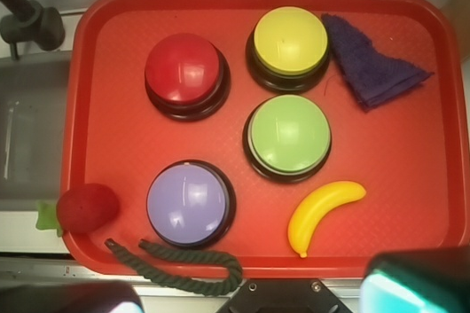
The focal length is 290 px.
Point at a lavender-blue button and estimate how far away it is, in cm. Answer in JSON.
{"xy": [189, 201], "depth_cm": 26.1}
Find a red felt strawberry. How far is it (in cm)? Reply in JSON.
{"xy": [87, 207], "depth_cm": 26.0}
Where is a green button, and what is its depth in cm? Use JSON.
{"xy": [289, 136], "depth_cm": 26.8}
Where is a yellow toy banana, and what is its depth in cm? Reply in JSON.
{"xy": [322, 210], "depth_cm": 27.1}
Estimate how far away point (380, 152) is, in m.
0.302
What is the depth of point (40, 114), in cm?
29.9
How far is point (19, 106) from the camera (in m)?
0.300
